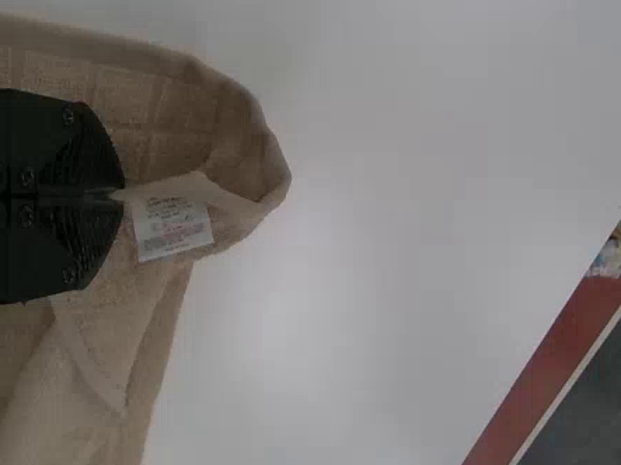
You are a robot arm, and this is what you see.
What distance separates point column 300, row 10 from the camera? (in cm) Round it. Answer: Depth: 26 cm.
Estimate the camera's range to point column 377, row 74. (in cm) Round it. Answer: About 31 cm.
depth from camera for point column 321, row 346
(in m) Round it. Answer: I'd say 0.42 m.
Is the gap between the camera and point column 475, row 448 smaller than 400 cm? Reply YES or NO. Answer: YES
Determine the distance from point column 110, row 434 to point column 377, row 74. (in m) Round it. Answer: My estimate is 0.27 m.
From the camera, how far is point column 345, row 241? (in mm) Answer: It's roughly 369 mm from the lens.
